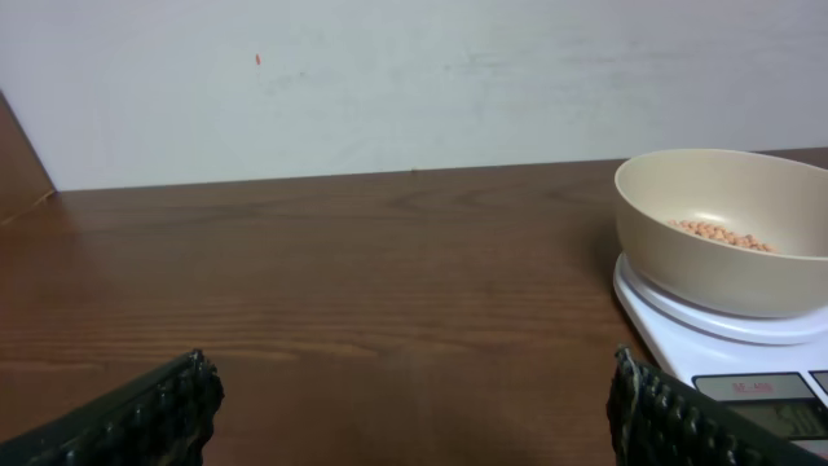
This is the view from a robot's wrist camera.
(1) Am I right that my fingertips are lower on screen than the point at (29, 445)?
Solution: No.
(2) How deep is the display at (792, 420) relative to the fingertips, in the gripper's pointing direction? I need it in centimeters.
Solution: Approx. 9.3 centimeters.
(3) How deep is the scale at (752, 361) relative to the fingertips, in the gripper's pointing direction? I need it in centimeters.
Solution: Approx. 13.0 centimeters.
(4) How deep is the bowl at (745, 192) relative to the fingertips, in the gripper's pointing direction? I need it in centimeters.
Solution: Approx. 26.2 centimeters.
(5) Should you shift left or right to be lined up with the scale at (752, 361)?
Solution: Right.
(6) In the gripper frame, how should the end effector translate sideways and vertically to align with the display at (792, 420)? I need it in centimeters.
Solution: Right 21.0 centimeters and down 12.4 centimeters.
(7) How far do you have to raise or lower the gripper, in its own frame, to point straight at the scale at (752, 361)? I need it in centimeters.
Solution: Down 11.6 centimeters.
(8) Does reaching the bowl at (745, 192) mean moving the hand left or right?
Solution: Right.
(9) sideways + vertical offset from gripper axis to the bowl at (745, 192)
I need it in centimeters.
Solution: Right 27.7 centimeters and down 5.1 centimeters.
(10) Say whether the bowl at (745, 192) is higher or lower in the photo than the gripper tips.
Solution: Higher.
